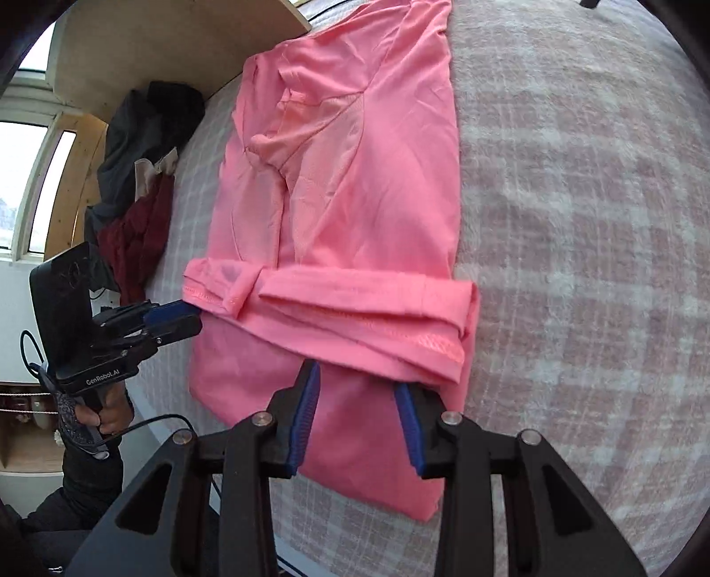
1. Report the point-to-point distance between the surface at 424,442 and the surface at 417,284. (in cm)
5.9
2. Work out how far the surface at 531,210 is from the surface at 277,147. (in cm)
16.3
3. Is the camera more than 3 cm away from the surface at 424,442?
yes
4. What's the camera depth reading for the surface at 379,416 in cm?
12.1
5. Could you estimate how far the surface at 531,210 is from the camera in cm?
9.7
6. Of the two, the surface at 277,147 and the surface at 540,338, which one is farther back?
surface at 277,147
